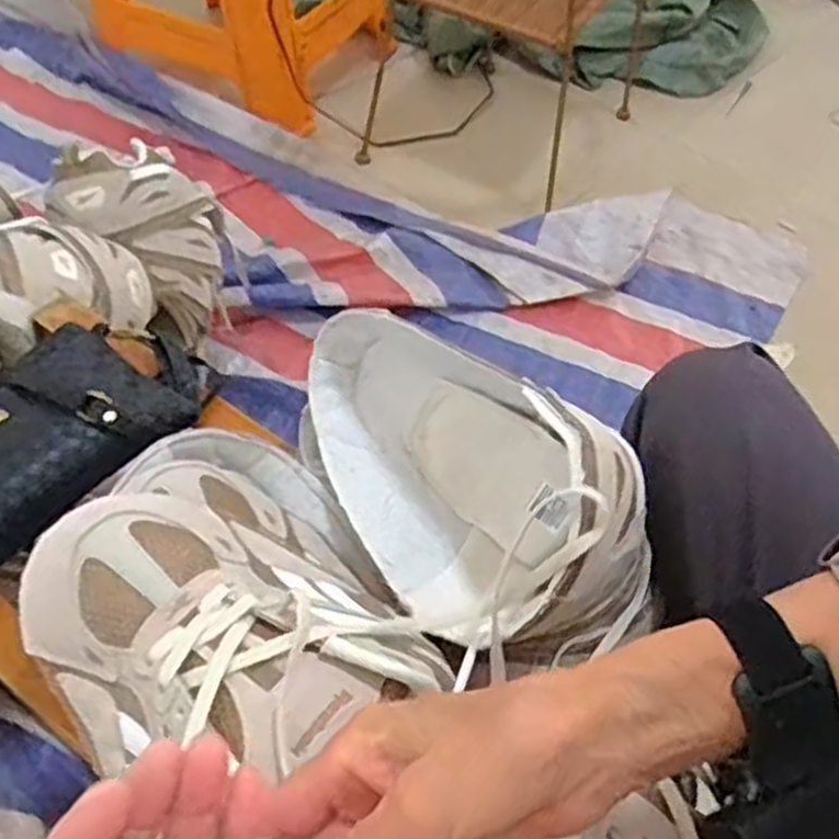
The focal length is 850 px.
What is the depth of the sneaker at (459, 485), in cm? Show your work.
Edges: (311, 426), (648, 591)
Actual span parallel to the image plane ≈ 21.9 cm
Span in the image = sqrt((648 - 311)^2 + (591 - 426)^2) = 375 px
Depth = focal length * actual span / span in the image = 850 * 21.9 / 375 = 49.6 cm
